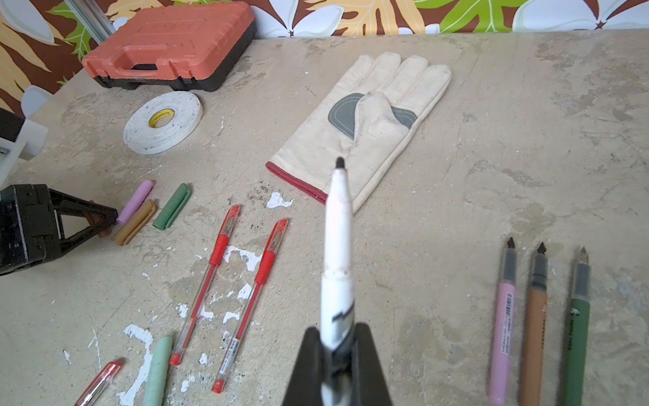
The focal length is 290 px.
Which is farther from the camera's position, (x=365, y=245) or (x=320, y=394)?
(x=365, y=245)

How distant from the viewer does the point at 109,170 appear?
1.370 ft

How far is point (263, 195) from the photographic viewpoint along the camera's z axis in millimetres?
342

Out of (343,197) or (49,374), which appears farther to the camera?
(49,374)

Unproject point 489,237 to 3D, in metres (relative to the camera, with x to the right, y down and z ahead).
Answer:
(0.151, 0.029, 0.267)

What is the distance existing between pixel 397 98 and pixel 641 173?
0.25 m

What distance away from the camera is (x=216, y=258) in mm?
303

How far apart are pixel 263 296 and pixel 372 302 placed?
102 millimetres

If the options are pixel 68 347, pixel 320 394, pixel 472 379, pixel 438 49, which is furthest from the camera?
pixel 438 49

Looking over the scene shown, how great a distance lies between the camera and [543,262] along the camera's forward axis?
24.1 centimetres

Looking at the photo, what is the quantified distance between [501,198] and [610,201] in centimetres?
9.0

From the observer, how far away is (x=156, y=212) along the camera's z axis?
0.36m

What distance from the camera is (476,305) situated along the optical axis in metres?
0.24

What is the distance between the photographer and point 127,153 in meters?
0.43

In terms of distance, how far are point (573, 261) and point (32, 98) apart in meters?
0.90

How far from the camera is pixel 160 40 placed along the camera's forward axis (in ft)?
1.58

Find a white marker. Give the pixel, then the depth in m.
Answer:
(337, 236), 0.084 m

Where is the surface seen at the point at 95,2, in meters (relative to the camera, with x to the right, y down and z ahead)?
(-0.508, -0.417, 0.623)
